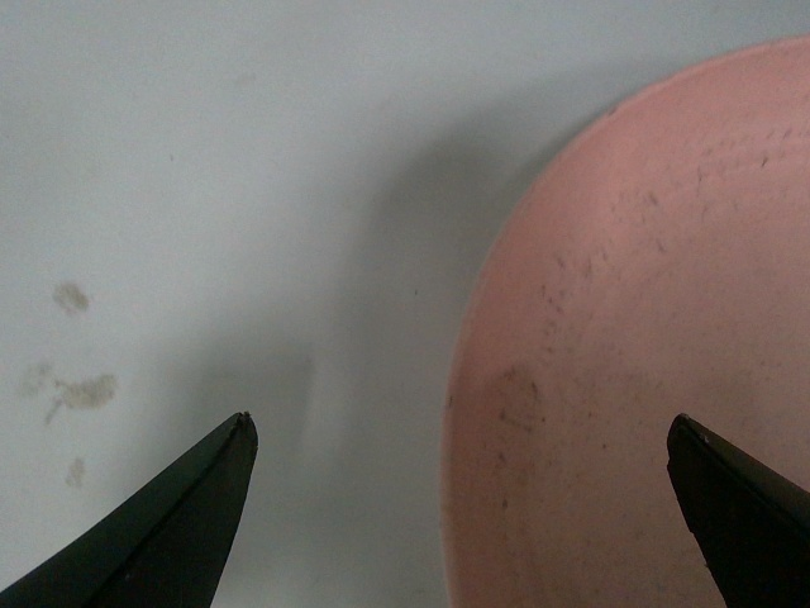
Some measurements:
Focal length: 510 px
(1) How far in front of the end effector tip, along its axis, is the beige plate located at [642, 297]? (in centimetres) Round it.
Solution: approx. 4 cm
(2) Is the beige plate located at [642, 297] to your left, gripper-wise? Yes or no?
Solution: no
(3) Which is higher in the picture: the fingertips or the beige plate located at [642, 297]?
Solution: the beige plate located at [642, 297]
